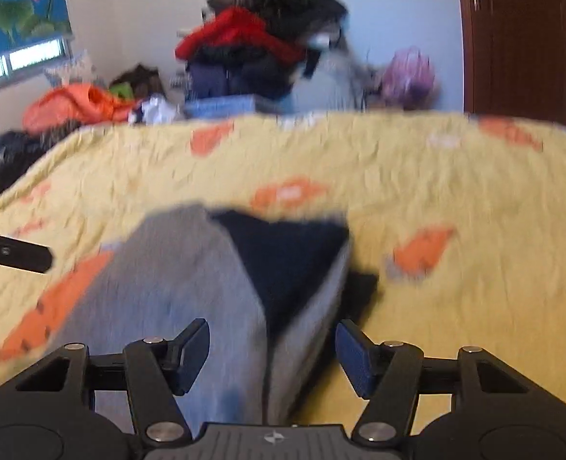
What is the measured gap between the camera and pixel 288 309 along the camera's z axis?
23.1 centimetres

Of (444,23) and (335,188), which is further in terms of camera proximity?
(444,23)

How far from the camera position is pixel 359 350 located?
3.90 inches

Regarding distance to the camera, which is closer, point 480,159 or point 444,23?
point 480,159

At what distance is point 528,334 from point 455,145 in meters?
0.385

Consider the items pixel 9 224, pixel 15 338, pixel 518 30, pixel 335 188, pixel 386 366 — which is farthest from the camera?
pixel 518 30

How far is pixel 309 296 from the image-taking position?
0.243 m

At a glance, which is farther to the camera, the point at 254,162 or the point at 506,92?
the point at 506,92

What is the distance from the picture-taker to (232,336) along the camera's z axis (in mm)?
215

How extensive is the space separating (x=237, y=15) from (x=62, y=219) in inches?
57.77

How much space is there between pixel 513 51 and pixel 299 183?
6.741 feet

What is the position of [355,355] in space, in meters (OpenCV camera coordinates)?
(0.022, 0.037, 0.102)

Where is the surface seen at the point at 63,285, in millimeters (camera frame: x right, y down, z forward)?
(-250, 61, 354)

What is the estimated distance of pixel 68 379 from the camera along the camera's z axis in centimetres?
6.5

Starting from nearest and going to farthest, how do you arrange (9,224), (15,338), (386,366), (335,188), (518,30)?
(386,366), (15,338), (335,188), (9,224), (518,30)

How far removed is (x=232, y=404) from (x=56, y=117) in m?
1.162

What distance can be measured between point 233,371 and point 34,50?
269.7 centimetres

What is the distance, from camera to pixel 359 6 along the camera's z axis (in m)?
1.886

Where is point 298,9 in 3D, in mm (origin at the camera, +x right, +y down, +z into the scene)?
(93, -1231, 1752)

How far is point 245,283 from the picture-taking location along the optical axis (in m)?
0.257

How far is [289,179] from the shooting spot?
499mm

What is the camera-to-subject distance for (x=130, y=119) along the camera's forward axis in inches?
39.16

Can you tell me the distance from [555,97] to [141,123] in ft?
7.491
